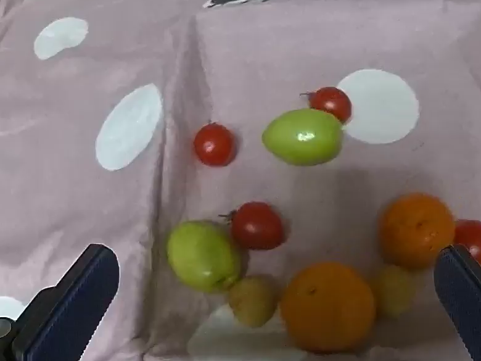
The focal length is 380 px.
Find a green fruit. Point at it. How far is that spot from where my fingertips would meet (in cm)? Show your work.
Where the fingertips would meet: pixel (277, 235), depth ≈ 13.1 cm
Green fruit: pixel (303, 136), depth ≈ 23.8 cm
Forward = object depth − fingertip depth = 23.8 − 13.1 = 10.7 cm
Right of the fingertips ≈ 1.6 cm
Down from the fingertips ≈ -3.5 cm
Total distance = √(forward² + right² + down²) = √(10.7² + 1.6² + (-3.5)²) = 11.4 cm
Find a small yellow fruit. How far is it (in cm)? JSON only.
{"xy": [251, 298], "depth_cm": 18.3}
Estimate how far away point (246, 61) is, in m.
0.305
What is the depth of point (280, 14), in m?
0.316
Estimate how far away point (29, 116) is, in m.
0.293
